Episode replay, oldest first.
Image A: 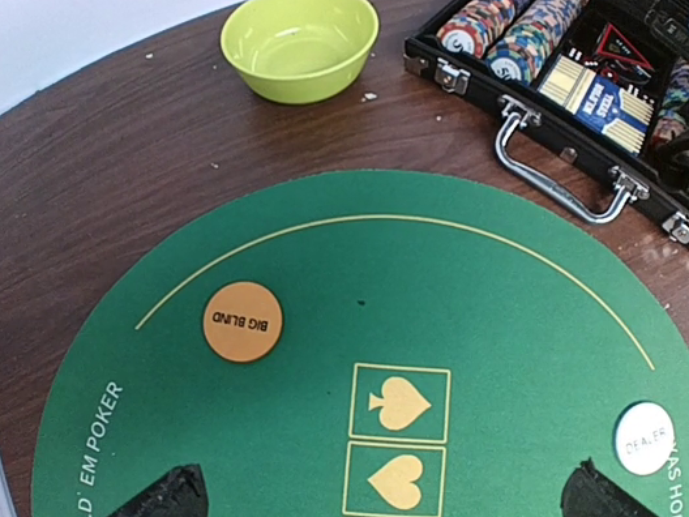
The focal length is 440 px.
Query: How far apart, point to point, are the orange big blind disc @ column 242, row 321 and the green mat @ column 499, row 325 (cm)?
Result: Somewhere around 15.5 cm.
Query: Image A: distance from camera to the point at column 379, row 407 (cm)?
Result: I'd say 23.8 cm.
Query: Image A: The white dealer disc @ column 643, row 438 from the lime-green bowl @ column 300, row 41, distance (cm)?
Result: It's about 38.6 cm.
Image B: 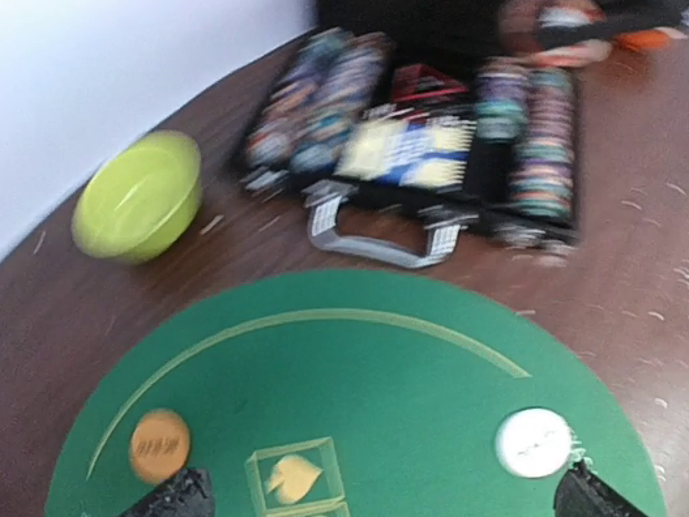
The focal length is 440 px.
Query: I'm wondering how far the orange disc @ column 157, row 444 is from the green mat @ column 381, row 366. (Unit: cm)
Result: My estimate is 17.6 cm.
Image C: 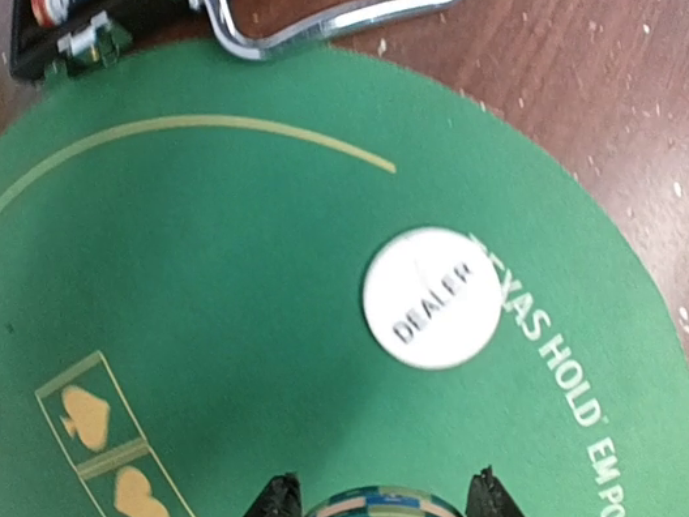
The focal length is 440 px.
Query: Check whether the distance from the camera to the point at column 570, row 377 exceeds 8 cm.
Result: Yes.
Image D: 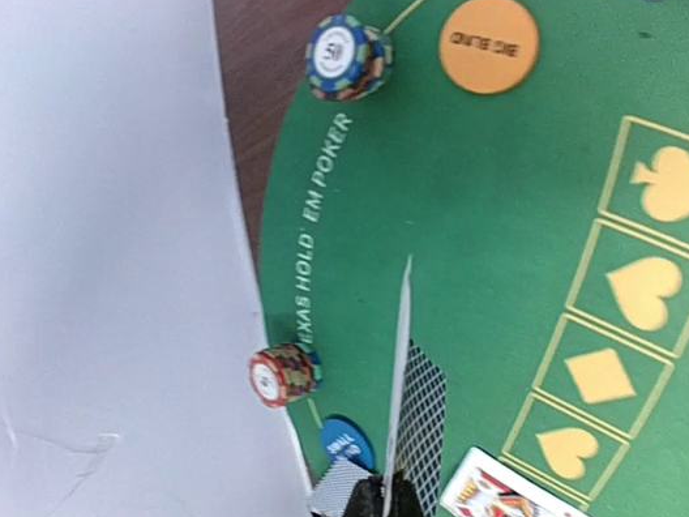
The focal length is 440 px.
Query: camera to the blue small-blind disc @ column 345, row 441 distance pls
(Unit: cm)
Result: It's 28.9 cm away.
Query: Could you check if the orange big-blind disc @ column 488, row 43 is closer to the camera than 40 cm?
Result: Yes.
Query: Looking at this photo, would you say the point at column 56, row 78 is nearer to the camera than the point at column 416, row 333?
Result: No.
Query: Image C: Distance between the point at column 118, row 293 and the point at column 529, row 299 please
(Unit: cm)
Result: Approximately 16.2 cm.
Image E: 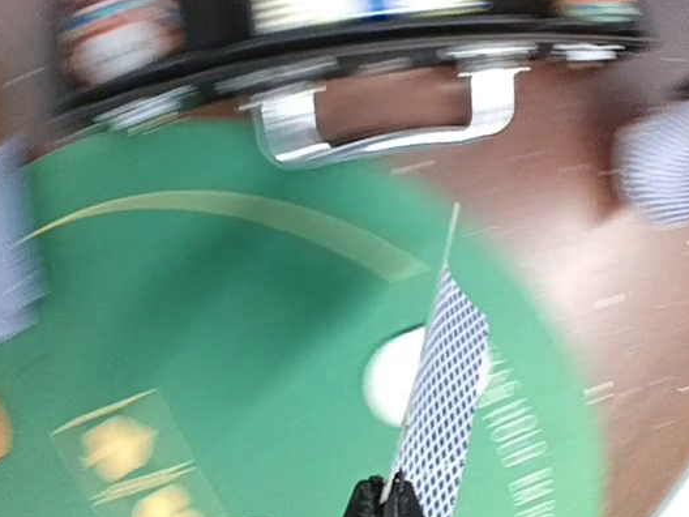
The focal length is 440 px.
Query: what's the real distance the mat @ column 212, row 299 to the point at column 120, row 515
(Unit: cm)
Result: Roughly 13.9 cm.
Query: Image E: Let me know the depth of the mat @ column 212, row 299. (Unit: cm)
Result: Depth: 19.6 cm.
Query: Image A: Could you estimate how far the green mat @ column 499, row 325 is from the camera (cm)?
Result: Looks like 25.2 cm.
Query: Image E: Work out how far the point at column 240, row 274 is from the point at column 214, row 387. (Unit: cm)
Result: Just about 5.5 cm.
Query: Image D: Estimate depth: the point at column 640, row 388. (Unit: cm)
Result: 15.6 cm, roughly.
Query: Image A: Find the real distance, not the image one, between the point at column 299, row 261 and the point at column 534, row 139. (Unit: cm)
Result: Estimated: 19.5 cm.
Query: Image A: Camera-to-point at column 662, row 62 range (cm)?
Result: The point at column 662, row 62 sits about 31.3 cm away.
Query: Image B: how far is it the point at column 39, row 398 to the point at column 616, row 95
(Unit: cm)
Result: The distance is about 66.3 cm.
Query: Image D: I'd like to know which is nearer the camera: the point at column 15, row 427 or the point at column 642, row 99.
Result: Closer: the point at column 642, row 99
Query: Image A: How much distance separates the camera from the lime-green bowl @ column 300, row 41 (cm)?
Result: Estimated at 32.9 cm.
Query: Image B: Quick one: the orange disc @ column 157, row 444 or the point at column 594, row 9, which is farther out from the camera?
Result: The orange disc @ column 157, row 444 is deeper.
